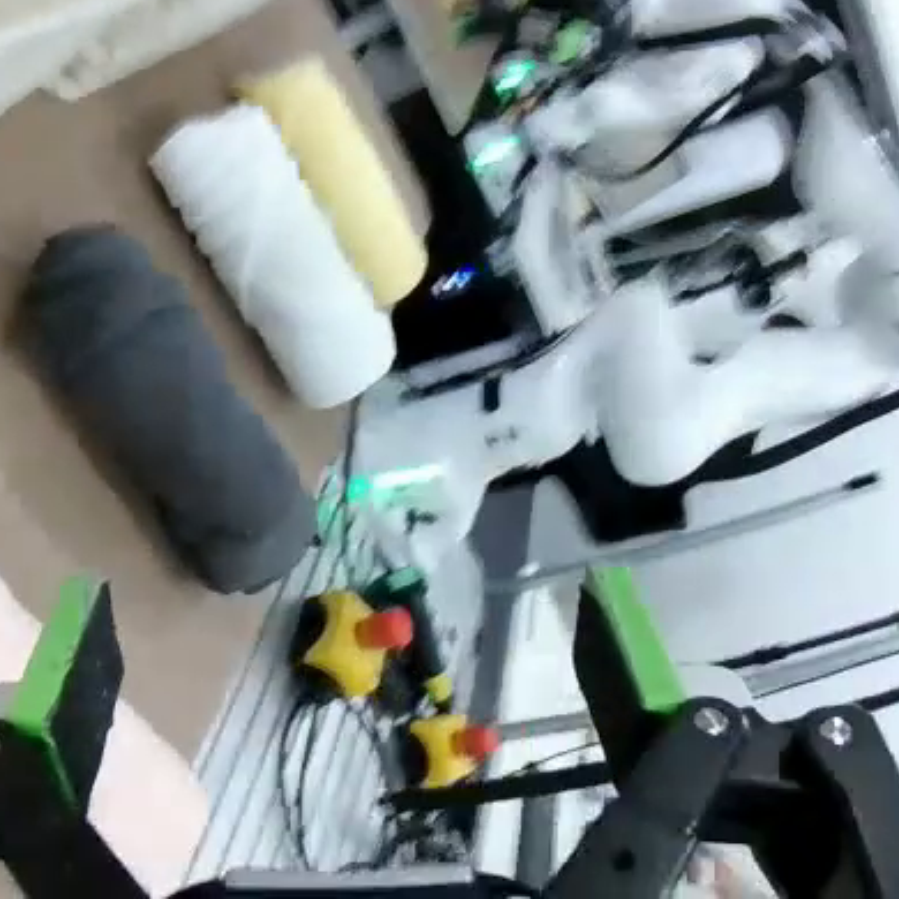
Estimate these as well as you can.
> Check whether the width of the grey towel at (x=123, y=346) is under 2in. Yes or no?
No.
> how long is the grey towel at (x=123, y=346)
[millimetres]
202mm.
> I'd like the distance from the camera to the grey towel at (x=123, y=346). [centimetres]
36.6cm.
